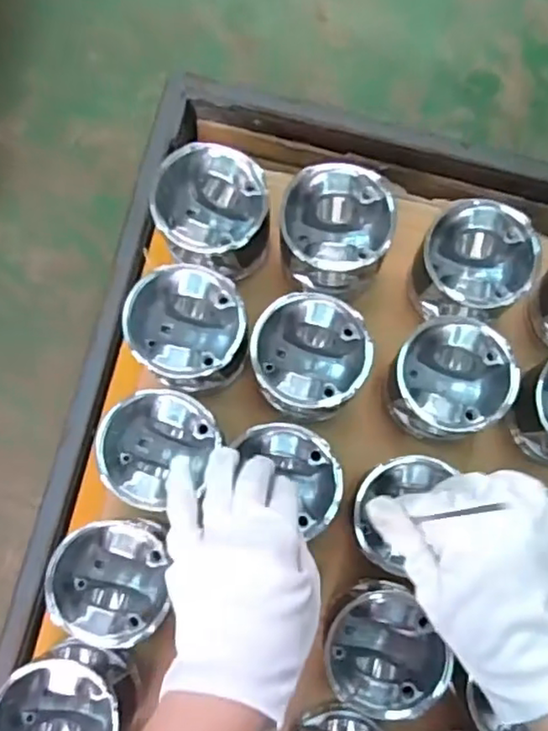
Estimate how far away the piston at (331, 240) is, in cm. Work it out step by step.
Endpoints: (343, 162), (343, 299)
Actual size ≈ 12.0 cm
Size in pixels = 299 − 162 = 137 px
Focal length ≈ 640 px
Distance from the camera = focal length × actual size ÷ size in pixels = 640 × 12.0 ÷ 137 = 56.1 cm
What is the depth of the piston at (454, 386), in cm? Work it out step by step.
Endpoints: (388, 378), (520, 378)
Actual size ≈ 11.3 cm
Size in pixels = 520 − 388 = 132 px
Distance from the camera = focal length × actual size ÷ size in pixels = 640 × 11.3 ÷ 132 = 54.8 cm
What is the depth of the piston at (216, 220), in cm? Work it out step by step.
Endpoints: (216, 143), (216, 271)
Actual size ≈ 11.2 cm
Size in pixels = 271 − 143 = 128 px
Distance from the camera = focal length × actual size ÷ size in pixels = 640 × 11.2 ÷ 128 = 56.0 cm
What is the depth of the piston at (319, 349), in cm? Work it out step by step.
Endpoints: (311, 292), (311, 422)
Actual size ≈ 11.1 cm
Size in pixels = 422 − 292 = 130 px
Distance from the camera = focal length × actual size ÷ size in pixels = 640 × 11.1 ÷ 130 = 54.6 cm
